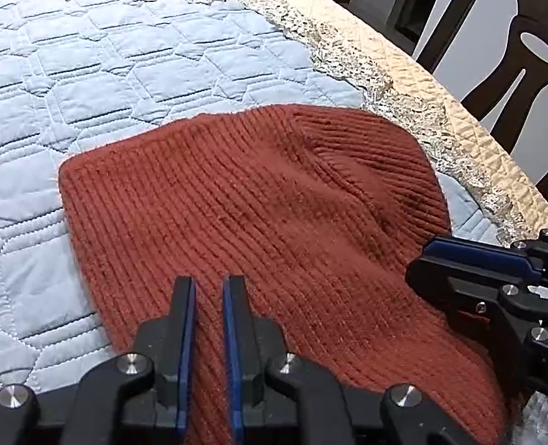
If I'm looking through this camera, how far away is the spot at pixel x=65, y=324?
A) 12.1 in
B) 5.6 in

B)

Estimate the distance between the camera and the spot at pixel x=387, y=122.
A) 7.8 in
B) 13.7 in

A)

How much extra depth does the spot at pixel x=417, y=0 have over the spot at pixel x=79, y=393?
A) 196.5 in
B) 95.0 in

B)

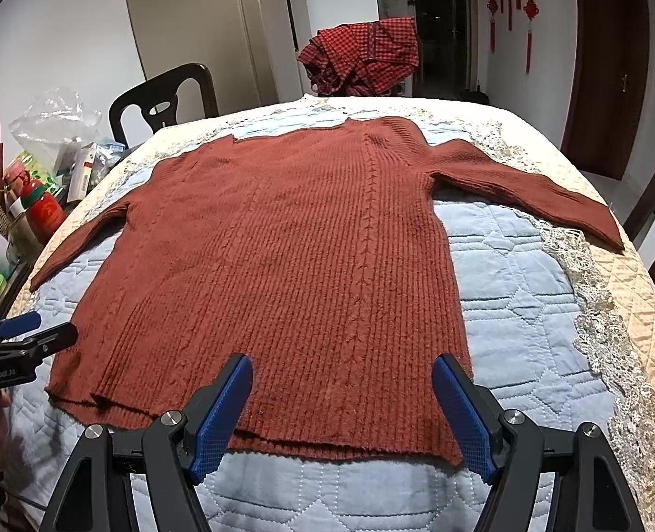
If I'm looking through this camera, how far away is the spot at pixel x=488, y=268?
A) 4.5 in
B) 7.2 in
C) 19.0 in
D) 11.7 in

B)

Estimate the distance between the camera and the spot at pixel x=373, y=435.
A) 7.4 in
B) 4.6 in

B)

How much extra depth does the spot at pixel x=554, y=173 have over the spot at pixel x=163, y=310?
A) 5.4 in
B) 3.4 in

B)

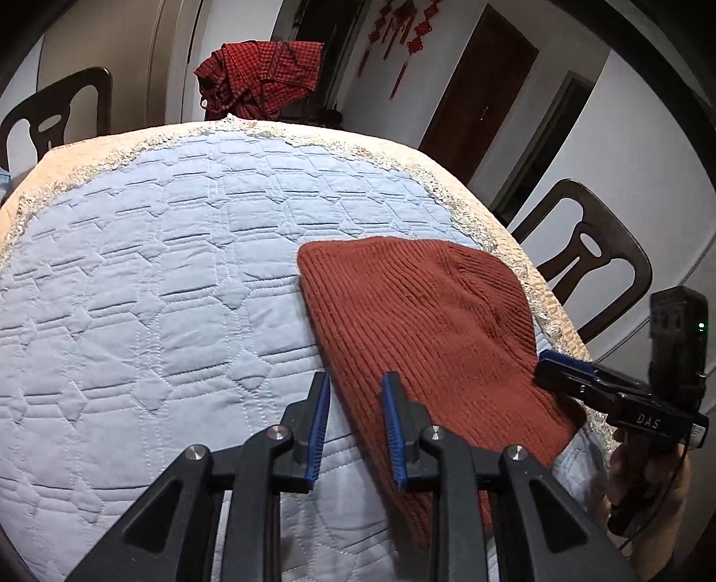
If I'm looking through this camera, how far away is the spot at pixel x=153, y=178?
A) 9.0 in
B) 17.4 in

A)

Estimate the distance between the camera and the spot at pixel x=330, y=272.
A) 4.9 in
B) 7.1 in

B)

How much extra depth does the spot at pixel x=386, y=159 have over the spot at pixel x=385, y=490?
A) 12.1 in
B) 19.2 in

A)

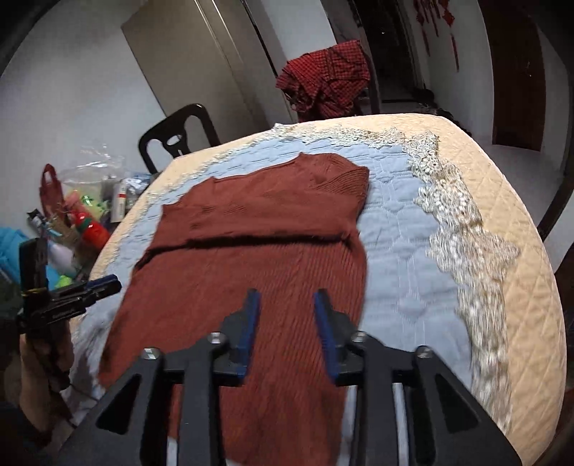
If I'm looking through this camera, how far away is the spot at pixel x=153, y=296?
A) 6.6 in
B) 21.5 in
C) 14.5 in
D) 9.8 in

D)

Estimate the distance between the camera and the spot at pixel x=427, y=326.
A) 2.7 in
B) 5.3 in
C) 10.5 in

B)

